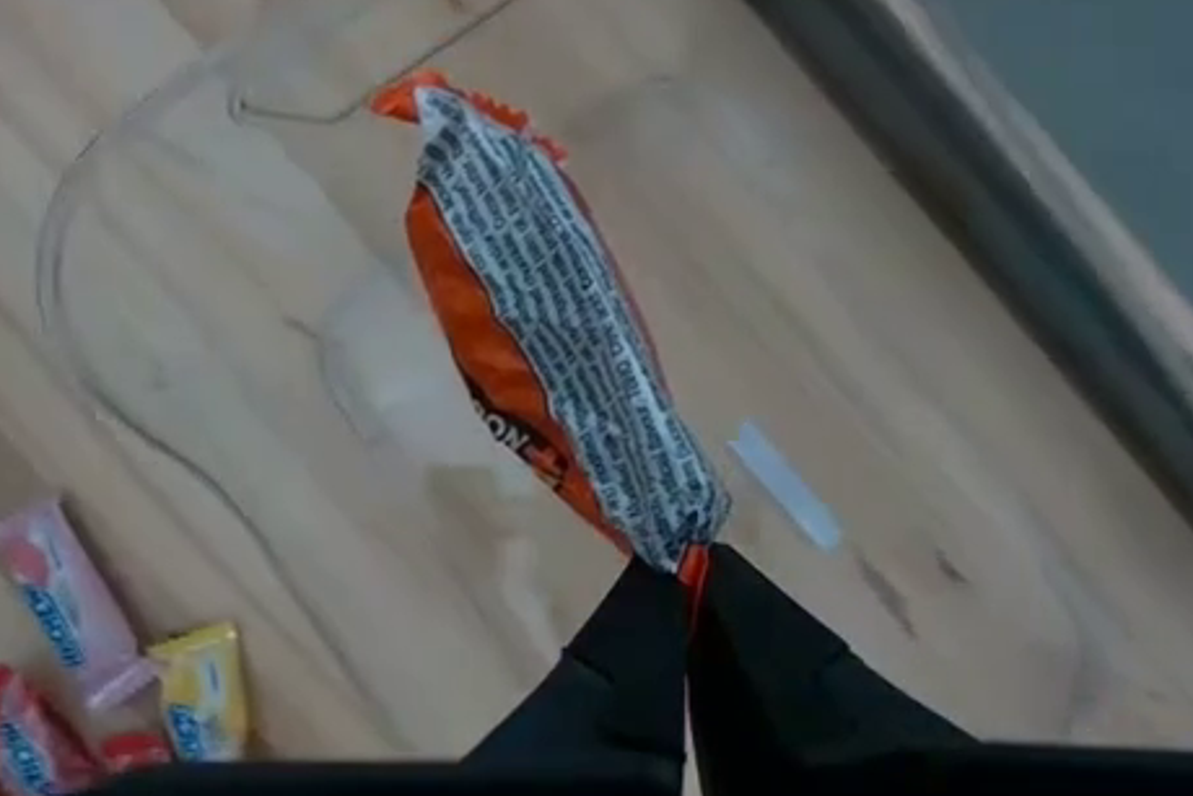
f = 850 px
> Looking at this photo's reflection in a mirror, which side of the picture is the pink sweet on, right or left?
right
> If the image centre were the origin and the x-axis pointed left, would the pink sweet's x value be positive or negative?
positive
